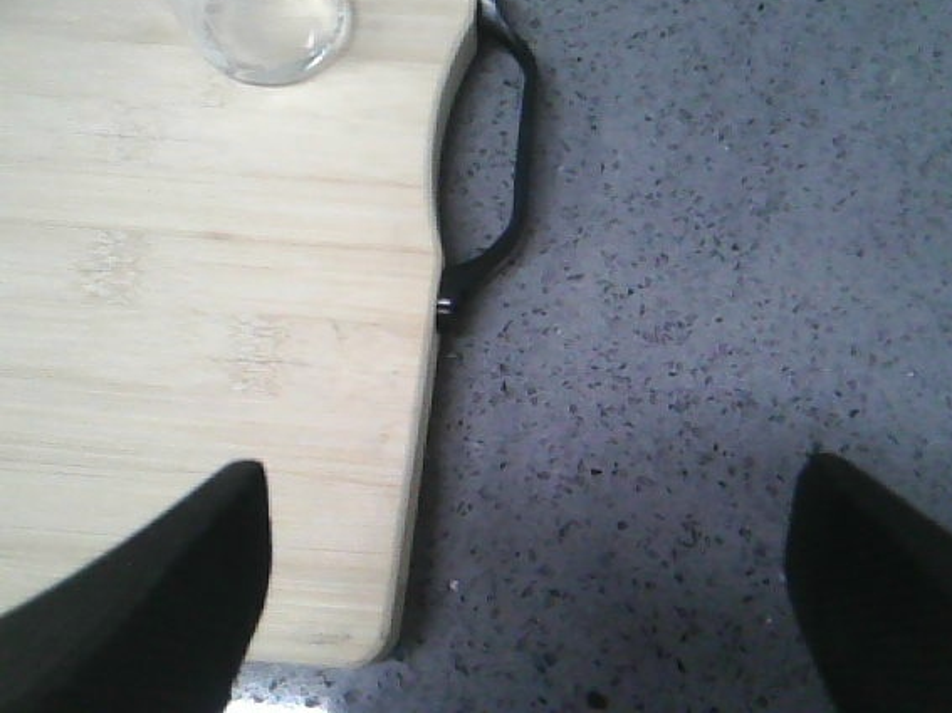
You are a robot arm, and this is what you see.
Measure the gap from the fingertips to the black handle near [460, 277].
About 0.108 m straight-line.
